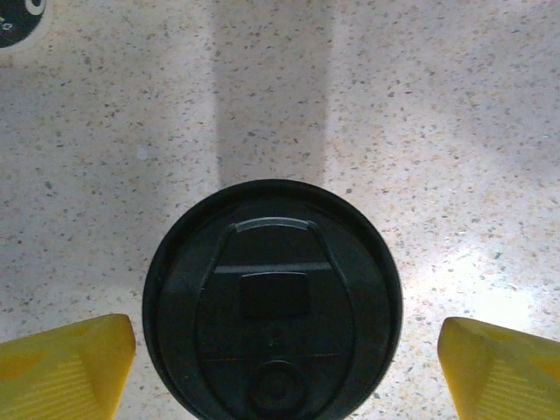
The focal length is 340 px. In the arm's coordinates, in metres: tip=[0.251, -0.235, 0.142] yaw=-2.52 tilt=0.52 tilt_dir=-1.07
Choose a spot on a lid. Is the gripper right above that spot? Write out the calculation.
Lid: pixel (273, 308)
Spot straight below the gripper: (283, 326)
Offset right in the picture ~ -0.003 m
Offset up in the picture ~ 0.006 m
Picture right, in the arm's axes = (cos(yaw), sin(yaw)) = (cos(-2.52), sin(-2.52)) = (-0.813, -0.582)
Picture up, in the arm's axes = (-sin(yaw), cos(yaw)) = (0.582, -0.813)
Move = offset right * picture right + offset up * picture up = -0.003 * (-0.813, -0.582) + 0.006 * (0.582, -0.813) = (0.006, -0.003) m
Target = tip + move = (0.251, -0.235) + (0.006, -0.003) = (0.257, -0.238) m
Distance to move = sqrt(0.006**2 + (-0.003)**2) = 0.007 m
Lined up (within 0.02 m)? 0.007 < 0.02, so yes
